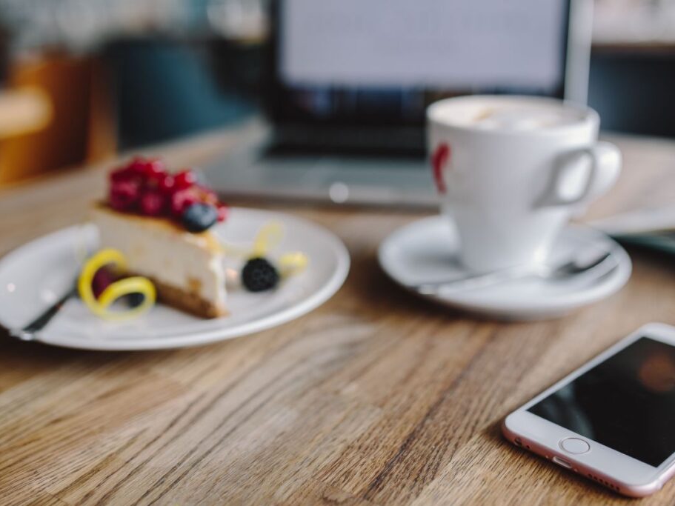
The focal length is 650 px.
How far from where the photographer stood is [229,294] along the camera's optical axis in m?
0.55

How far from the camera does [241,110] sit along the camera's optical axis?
2.89m

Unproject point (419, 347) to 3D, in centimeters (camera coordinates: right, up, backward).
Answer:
(6, -7, -48)

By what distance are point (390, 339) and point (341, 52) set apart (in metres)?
0.65

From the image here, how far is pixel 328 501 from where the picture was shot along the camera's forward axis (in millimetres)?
331

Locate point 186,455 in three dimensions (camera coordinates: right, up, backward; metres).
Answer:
(-0.09, -0.12, -0.37)

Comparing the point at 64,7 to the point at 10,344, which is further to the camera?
the point at 64,7

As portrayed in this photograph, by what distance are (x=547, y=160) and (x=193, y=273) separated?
0.30 metres

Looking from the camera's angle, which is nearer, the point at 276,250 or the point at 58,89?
the point at 276,250

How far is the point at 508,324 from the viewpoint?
52cm

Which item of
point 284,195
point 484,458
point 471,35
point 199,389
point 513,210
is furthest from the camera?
point 471,35

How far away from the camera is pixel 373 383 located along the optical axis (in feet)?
1.44

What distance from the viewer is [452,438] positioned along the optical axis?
1.24 ft

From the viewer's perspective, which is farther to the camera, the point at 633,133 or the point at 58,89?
the point at 633,133

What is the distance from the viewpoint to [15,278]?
0.54 metres

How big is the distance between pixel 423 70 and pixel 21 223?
615mm

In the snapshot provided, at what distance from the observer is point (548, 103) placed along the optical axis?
0.61 meters

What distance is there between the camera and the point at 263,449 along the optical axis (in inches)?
14.7

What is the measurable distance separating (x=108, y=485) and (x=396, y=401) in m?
0.18

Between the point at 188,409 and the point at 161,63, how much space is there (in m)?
2.23

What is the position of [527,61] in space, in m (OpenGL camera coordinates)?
(0.28, 0.28, -0.96)

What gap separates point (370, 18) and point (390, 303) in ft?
1.98

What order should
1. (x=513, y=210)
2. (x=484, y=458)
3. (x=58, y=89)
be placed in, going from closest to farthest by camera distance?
(x=484, y=458) < (x=513, y=210) < (x=58, y=89)
